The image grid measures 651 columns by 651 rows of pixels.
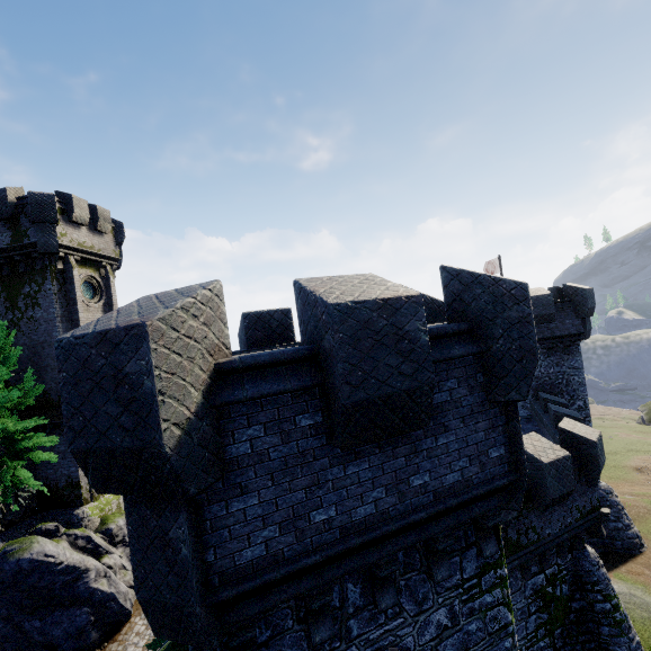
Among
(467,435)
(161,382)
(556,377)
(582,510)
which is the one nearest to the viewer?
(161,382)

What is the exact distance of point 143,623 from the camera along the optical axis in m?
20.3

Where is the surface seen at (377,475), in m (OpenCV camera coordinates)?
(0.71, 2.04, 4.83)

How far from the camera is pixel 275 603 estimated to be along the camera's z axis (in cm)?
427

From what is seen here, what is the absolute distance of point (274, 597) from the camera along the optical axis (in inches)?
169

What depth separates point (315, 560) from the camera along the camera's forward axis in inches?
172

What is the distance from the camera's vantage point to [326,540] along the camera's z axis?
4.49 metres

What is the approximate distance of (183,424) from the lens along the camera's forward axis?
3650 millimetres

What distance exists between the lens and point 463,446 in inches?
212

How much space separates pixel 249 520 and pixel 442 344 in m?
3.53

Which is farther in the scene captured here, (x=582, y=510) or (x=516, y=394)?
(x=582, y=510)

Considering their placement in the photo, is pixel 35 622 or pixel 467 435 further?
pixel 35 622

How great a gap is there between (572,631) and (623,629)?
1.81 meters

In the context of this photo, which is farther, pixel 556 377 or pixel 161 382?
pixel 556 377

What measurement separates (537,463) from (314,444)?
11.5 m

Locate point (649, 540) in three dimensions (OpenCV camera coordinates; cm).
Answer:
(1955, 1299, 2111)

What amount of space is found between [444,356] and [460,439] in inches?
51.4

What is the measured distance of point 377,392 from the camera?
4329 mm

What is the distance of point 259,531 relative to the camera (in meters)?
4.21

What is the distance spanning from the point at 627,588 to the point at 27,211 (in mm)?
39908

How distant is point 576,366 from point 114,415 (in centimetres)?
2603

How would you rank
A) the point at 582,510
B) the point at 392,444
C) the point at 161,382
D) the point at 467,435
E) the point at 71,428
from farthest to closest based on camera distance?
the point at 582,510 > the point at 467,435 > the point at 392,444 > the point at 71,428 > the point at 161,382

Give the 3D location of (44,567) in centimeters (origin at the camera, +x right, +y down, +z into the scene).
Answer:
(-1393, 1205, 1818)
